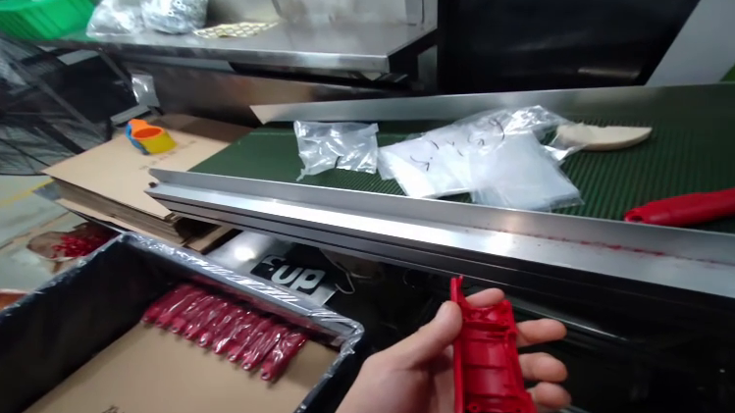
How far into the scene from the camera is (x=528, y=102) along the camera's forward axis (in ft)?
1.677

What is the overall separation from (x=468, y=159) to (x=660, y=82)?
0.318m

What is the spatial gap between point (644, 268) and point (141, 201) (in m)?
0.907

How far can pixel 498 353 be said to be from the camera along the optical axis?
0.148 metres

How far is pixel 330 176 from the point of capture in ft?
1.672

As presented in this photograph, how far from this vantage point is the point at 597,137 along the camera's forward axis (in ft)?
1.254

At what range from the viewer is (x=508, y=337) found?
6.00 inches

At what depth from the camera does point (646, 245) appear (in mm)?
237

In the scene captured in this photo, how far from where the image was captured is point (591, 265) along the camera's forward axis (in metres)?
0.241

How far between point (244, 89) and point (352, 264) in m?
0.742

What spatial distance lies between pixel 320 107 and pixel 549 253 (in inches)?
26.29

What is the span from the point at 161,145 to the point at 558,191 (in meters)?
0.999

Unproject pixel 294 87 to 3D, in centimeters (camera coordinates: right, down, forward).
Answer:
(-16.5, -35.3, 85.5)

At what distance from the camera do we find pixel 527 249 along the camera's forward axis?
0.274m

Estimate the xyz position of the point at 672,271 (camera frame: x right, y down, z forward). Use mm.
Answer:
(236, 63, 214)

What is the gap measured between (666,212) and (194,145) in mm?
1057

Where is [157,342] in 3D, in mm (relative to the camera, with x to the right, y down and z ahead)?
(-396, 335, 559)

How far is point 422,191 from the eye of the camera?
1.275ft
